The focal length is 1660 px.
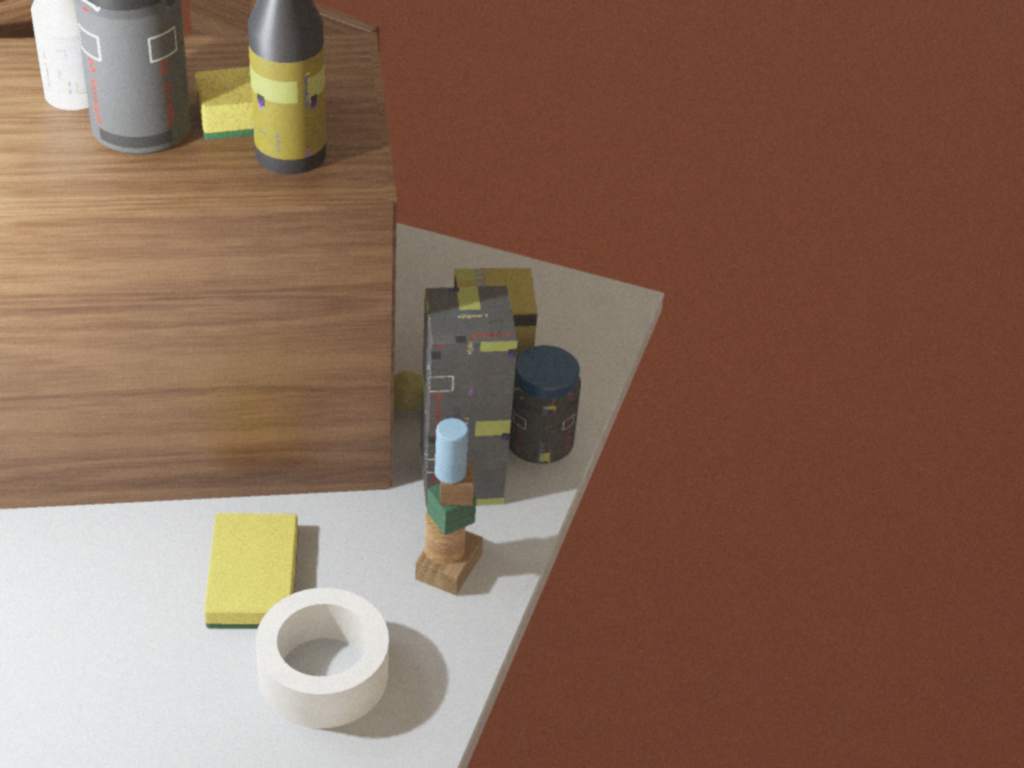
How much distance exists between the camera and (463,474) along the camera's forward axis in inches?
55.69

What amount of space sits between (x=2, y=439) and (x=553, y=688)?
42.87 inches

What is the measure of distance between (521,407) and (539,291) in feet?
0.87

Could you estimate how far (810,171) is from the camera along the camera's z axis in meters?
3.29

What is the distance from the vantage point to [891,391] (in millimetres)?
2843

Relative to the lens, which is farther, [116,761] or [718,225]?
[718,225]

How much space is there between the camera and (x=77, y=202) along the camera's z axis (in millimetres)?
1323

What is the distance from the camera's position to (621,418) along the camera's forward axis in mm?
2757

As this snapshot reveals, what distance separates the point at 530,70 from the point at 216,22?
1.92 m

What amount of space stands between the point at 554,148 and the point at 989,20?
1147 millimetres

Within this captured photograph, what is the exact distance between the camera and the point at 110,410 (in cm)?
146.3

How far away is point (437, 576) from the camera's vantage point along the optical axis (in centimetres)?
148.4

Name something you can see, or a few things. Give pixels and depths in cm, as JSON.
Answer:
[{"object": "ball", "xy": [408, 391], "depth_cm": 162.4}, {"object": "jar", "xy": [544, 404], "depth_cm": 155.3}]

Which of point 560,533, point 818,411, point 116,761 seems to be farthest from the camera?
point 818,411

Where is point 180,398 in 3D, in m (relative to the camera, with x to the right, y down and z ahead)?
(-0.291, 0.013, 1.463)

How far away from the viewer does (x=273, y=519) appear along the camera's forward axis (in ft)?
4.95

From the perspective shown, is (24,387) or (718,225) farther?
(718,225)

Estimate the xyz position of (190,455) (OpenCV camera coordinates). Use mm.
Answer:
(-292, 65, 1514)
